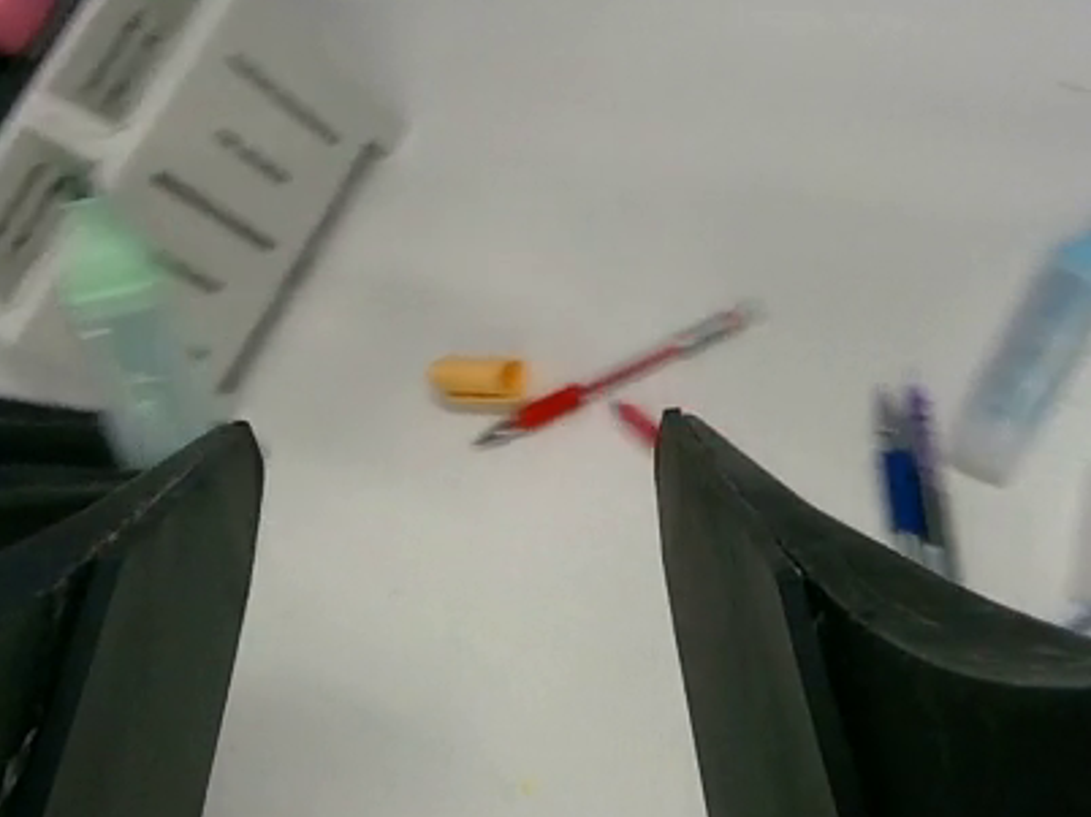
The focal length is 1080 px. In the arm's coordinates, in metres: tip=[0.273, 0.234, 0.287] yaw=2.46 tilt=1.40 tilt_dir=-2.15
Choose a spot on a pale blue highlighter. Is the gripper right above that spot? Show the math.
Pale blue highlighter: at (1070, 297)
Where the gripper would land: (879, 693)
Offset right in the picture ≈ 0.087 m
Offset up in the picture ≈ 0.120 m
Picture right, in the arm's axes = (cos(yaw), sin(yaw)) = (cos(2.46), sin(2.46)) = (-0.777, 0.630)
Picture up, in the arm's axes = (-sin(yaw), cos(yaw)) = (-0.630, -0.777)
Move = offset right × picture right + offset up × picture up = 0.087 × (-0.777, 0.630) + 0.120 × (-0.630, -0.777) = (-0.143, -0.038) m
Goal = tip + move = (0.273, 0.234) + (-0.143, -0.038) = (0.130, 0.196) m
Distance to move = √((-0.143)² + (-0.038)²) = 0.148 m
Lined up (within 0.02 m)? 0.148 ≥ 0.02, so no
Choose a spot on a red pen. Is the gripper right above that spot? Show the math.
Red pen: at (563, 403)
Where the gripper would land: (879, 693)
Offset right in the picture ≈ -0.105 m
Offset up in the picture ≈ 0.123 m
Picture right, in the arm's axes = (cos(yaw), sin(yaw)) = (cos(2.46), sin(2.46)) = (-0.777, 0.630)
Picture up, in the arm's axes = (-sin(yaw), cos(yaw)) = (-0.630, -0.777)
Move = offset right × picture right + offset up × picture up = -0.105 × (-0.777, 0.630) + 0.123 × (-0.630, -0.777) = (0.004, -0.162) m
Goal = tip + move = (0.273, 0.234) + (0.004, -0.162) = (0.277, 0.072) m
Distance to move = √(0.004² + (-0.162)²) = 0.162 m
Lined up (within 0.02 m)? 0.162 ≥ 0.02, so no
